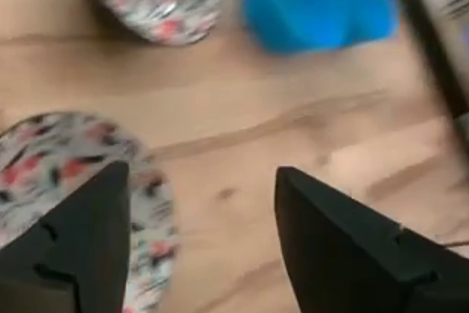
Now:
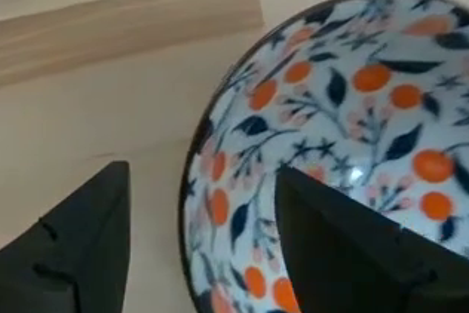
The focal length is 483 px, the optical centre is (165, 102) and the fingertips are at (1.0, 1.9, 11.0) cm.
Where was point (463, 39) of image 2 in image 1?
[111, 139]
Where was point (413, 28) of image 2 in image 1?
[87, 133]
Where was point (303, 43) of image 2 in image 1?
[31, 139]
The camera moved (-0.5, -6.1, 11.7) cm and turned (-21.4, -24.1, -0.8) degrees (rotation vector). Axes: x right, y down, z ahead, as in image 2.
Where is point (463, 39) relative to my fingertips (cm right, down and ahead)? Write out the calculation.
Same point in image 1: (111, 139)
Lens distortion: small
Corrected for the turn = (111, 139) rotated by (21.4, 24.1, 0.8) degrees = (325, -51)
Parallax in x = 325 - 463 = -138 px
Pixels from centre = 325 - 165 = 160 px
Depth = (focal length * move right - pixels from centre * move ahead) / parallax = (483 * (-0.5) - 160 * 11.7) / (-138) = (-241.5 - 1872) / (-138) = -2113.5 / (-138) = 15.3 cm
Right of the camera = (x - centre x) * depth / focal length = (463 - 165) * 15.3 / 483 = 9.4 cm
Down from the camera = (y - centre y) * depth / focal length = (39 - 102) * 15.3 / 483 = -2.0 cm
From the fingertips = (right, down, depth) - fingertips = (9.4, -2.0, 15.3) - (1.0, 1.9, 11.0) = (8.4, -3.9, 4.3) cm
Would closing now pinch that exact spot? no
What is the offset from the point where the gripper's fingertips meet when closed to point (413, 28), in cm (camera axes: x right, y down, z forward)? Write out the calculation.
Same point in image 1: (87, 133)
Lens distortion: small
Corrected for the turn = (87, 133) rotated by (21.4, 24.1, 0.8) degrees = (298, -56)
Parallax in x = 298 - 413 = -115 px
Pixels from centre = 298 - 165 = 133 px
Depth = (focal length * move right - pixels from centre * move ahead) / parallax = (483 * (-0.5) - 133 * 11.7) / (-115) = (-241.5 - 1556.1) / (-115) = -1797.6 / (-115) = 15.6 cm
Right of the camera = (x - centre x) * depth / focal length = (413 - 165) * 15.6 / 483 = 8.0 cm
Down from the camera = (y - centre y) * depth / focal length = (28 - 102) * 15.6 / 483 = -2.4 cm
From the fingertips = (right, down, depth) - fingertips = (8.0, -2.4, 15.6) - (1.0, 1.9, 11.0) = (7.0, -4.3, 4.6) cm
Would closing now pinch that exact spot? no
